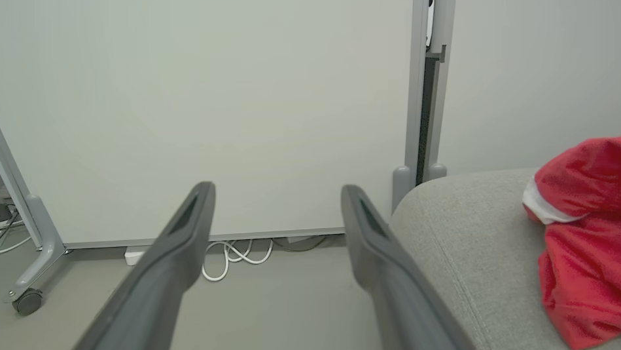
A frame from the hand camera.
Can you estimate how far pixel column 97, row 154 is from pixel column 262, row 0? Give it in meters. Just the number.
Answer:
0.528
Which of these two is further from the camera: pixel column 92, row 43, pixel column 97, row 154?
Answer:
pixel column 97, row 154
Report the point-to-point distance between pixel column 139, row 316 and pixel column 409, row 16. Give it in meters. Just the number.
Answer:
0.696
